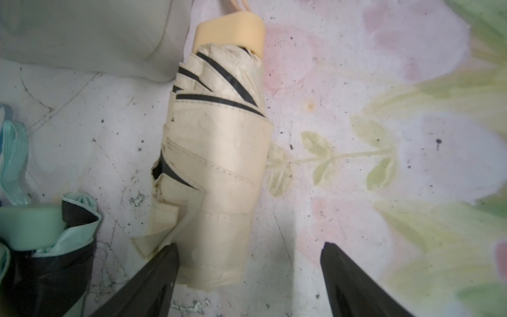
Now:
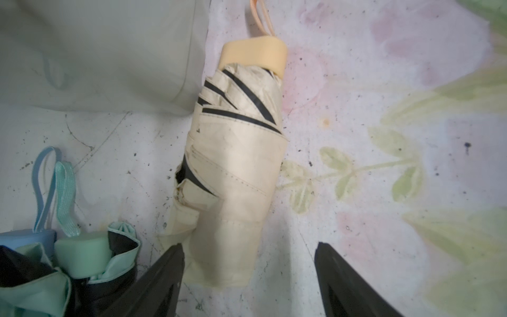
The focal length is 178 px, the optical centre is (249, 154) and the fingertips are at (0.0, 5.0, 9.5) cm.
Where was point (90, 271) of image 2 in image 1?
[37, 243]
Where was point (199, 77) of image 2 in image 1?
[181, 41]
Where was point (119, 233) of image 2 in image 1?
[76, 204]
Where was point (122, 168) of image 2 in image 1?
[87, 134]
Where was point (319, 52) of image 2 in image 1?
[310, 34]
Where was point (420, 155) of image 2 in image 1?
[396, 147]
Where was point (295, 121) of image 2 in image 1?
[280, 102]
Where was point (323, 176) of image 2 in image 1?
[302, 160]
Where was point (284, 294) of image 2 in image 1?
[253, 276]
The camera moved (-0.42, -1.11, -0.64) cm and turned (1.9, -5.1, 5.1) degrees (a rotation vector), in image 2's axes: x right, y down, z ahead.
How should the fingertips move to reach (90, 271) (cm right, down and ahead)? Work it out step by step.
Match in image 1: (37, 243)
Lens distortion: small
Without the rotation = (37, 243) rotated by (-1.9, 5.1, -5.1) degrees = (76, 258)
Disparity in x = 76 − 90 = -14 px
Pixels from centre = 76 − 249 = -173 px
Depth = (focal length × move right − pixels from centre × move ahead) ÷ disparity = (178 × (-0.42) − (-173) × (-0.64)) ÷ (-14) = (-74.76 − 110.72) ÷ (-14) = -185.48 ÷ (-14) = 13.2 cm
Right of the camera ≈ -11.8 cm
Down from the camera ≈ 8.1 cm
From the fingertips = (right, down, depth) − fingertips = (-11.8, 8.1, 13.2) − (0.0, 5.0, 9.5) = (-11.8, 3.1, 3.7) cm
Is that point where the fingertips would close? no
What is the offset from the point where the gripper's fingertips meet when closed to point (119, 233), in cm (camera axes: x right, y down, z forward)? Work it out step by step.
Match in image 1: (76, 204)
Lens distortion: small, but non-square pixels can throw off triangulation
Estimated depth ≈ 13.9 cm
Right of the camera ≈ -10.2 cm
Down from the camera ≈ 5.8 cm
From the fingertips = (right, down, depth) − fingertips = (-10.2, 5.8, 13.9) − (0.0, 5.0, 9.5) = (-10.2, 0.8, 4.4) cm
Is that point where the fingertips would close? no
